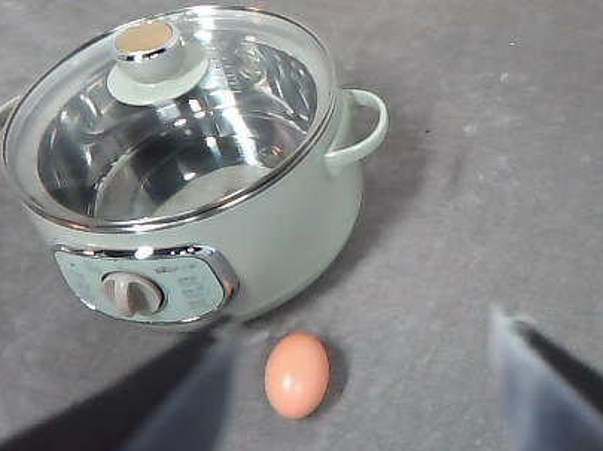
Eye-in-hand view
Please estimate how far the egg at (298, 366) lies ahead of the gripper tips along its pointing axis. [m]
0.255
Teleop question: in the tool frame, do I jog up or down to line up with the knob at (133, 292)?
down
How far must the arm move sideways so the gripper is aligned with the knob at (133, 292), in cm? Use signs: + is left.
15.5
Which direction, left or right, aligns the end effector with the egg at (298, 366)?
left
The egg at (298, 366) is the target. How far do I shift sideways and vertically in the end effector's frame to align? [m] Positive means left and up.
0.051, -0.189
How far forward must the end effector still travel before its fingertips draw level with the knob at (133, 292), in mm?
264
